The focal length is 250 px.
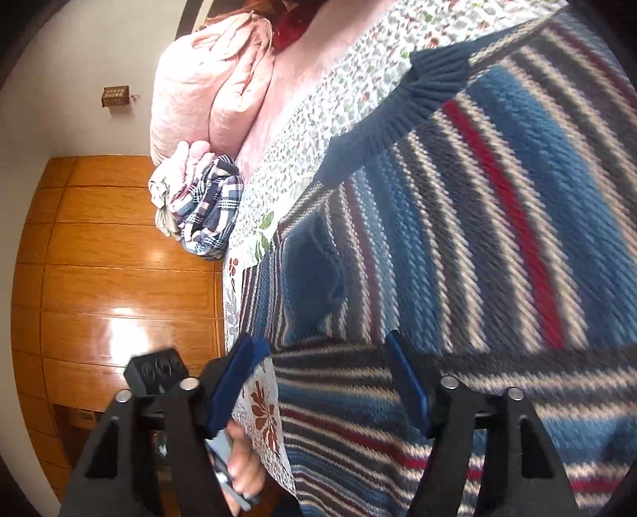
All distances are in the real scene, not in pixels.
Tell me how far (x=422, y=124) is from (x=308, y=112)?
0.255m

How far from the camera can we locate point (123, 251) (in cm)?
149.8

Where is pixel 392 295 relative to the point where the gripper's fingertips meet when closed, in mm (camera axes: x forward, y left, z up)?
(23, -47, 21)

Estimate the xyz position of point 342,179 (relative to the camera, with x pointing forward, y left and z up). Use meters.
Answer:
(0.205, -0.021, 0.080)

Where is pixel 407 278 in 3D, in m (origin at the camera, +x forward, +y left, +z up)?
(0.143, -0.054, -0.005)

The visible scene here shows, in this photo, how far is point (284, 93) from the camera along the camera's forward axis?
1.457 ft

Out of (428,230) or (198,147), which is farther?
(198,147)

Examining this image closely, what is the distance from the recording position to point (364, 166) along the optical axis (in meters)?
0.180

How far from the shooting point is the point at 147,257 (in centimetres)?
160.6

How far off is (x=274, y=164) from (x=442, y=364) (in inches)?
17.16

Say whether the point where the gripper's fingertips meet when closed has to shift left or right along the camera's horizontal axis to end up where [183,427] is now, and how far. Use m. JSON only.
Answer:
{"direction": "left", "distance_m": 0.041}

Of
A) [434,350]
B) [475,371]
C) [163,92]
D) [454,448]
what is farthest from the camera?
[163,92]

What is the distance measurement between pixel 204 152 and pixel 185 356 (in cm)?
151.9

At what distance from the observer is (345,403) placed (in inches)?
7.99

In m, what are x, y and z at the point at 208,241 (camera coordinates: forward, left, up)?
(0.626, 0.305, 0.081)

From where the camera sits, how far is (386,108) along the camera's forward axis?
6.68 inches

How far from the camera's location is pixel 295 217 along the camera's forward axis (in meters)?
0.287

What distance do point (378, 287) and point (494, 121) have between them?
131 mm

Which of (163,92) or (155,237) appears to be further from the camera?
(155,237)

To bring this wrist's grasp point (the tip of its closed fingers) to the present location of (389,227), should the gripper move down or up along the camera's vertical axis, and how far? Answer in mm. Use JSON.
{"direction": "up", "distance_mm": 65}

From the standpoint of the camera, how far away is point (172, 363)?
0.200 m

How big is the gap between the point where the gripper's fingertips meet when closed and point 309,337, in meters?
0.124

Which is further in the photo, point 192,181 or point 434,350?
point 192,181

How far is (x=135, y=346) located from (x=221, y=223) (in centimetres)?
149.1

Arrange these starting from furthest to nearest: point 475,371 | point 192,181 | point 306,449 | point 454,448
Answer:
point 192,181, point 306,449, point 475,371, point 454,448

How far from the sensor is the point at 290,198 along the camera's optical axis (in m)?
0.355

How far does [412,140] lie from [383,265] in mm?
89
